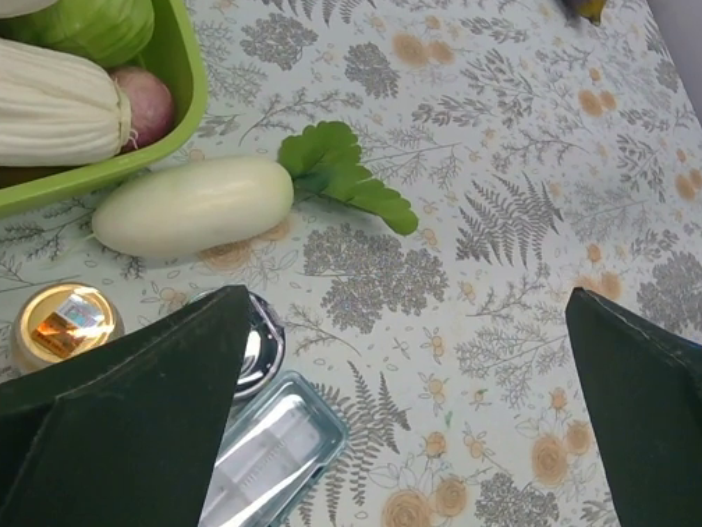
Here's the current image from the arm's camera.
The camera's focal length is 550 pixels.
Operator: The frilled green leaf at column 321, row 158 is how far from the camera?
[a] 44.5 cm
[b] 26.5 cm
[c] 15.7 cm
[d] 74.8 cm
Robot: a
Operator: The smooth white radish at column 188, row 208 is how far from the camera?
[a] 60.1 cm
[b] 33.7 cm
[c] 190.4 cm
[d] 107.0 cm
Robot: b
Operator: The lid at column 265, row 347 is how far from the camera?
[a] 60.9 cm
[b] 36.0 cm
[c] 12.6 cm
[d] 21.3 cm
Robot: b
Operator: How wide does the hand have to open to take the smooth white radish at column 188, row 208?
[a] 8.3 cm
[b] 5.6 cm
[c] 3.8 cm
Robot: b
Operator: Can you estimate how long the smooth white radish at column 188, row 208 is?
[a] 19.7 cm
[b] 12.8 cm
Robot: b
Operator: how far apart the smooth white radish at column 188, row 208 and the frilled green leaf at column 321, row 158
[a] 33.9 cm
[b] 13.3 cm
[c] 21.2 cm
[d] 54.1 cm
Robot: b
